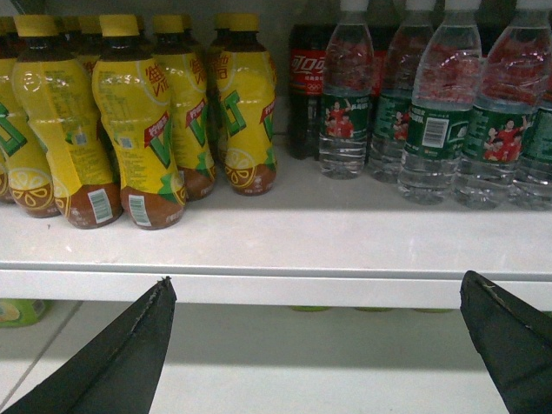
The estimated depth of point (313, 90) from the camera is 19.0 inches.
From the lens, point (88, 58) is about 13.3 inches away.
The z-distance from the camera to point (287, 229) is 15.0 inches.
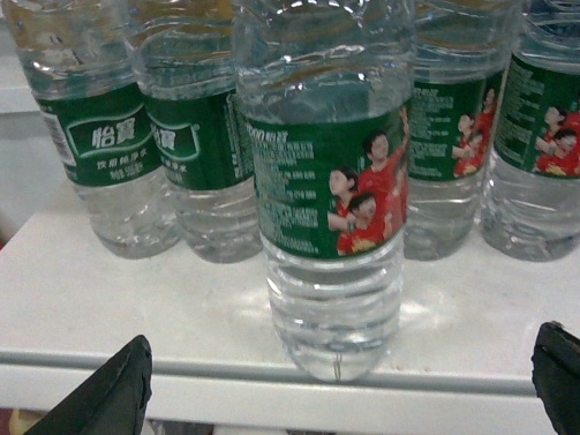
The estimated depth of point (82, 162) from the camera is 10.4 inches.
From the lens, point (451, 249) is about 11.3 inches away.
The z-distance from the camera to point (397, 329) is 8.9 inches.
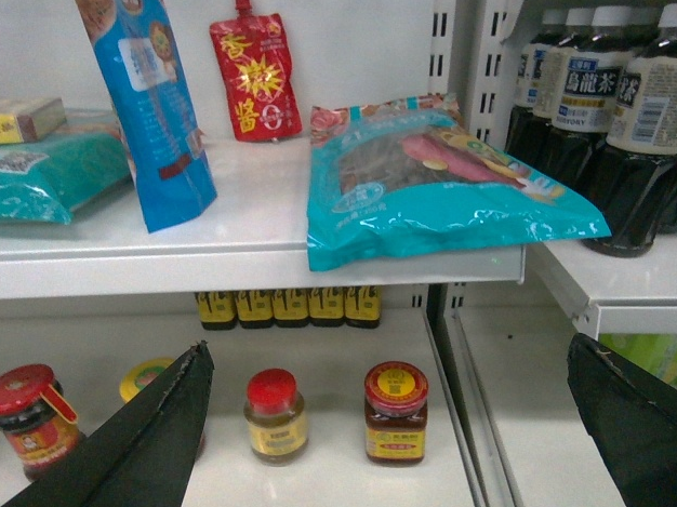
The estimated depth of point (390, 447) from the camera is 18.6 inches.
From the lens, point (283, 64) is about 22.4 inches away.
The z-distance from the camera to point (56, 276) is 12.9 inches.
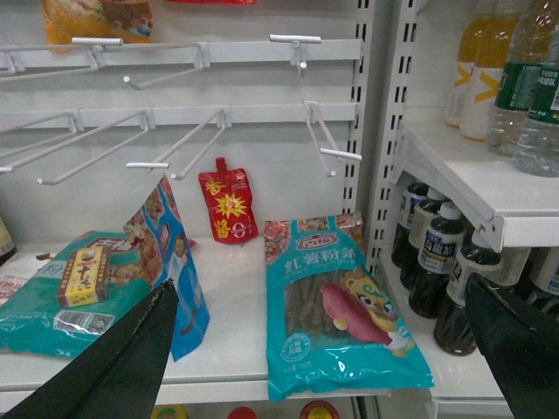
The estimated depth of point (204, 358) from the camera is 18.8 inches.
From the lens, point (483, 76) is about 19.0 inches away.
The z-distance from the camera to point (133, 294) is 20.4 inches.
